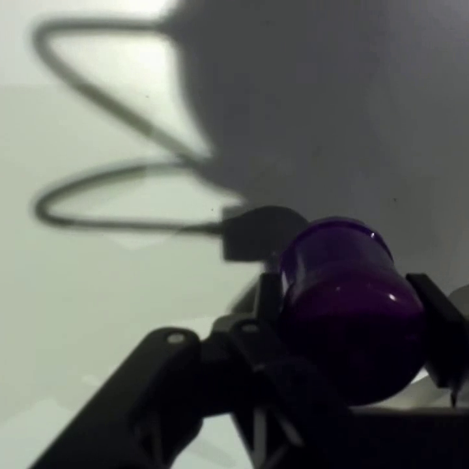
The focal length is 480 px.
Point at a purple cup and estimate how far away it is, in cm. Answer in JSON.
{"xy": [346, 293], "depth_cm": 13.5}
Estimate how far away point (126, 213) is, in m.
0.227
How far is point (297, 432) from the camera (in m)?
0.082
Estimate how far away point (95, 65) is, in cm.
20.2
